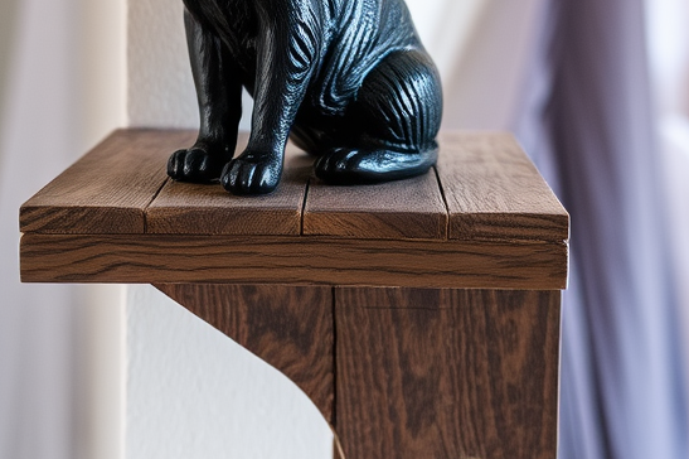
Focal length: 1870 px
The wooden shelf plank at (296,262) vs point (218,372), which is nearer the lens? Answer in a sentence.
Looking at the wooden shelf plank at (296,262) and point (218,372), the camera sits closer to the wooden shelf plank at (296,262).

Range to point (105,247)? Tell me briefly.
Point (105,247) sits 61.2 centimetres from the camera.

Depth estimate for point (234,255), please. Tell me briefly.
Point (234,255) has a depth from the camera of 61.4 centimetres.

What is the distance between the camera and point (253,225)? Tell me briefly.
Point (253,225) lies at roughly 61.2 centimetres from the camera.

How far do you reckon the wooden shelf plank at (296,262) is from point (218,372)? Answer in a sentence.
A straight line from the wooden shelf plank at (296,262) to point (218,372) would be 15.8 centimetres long.

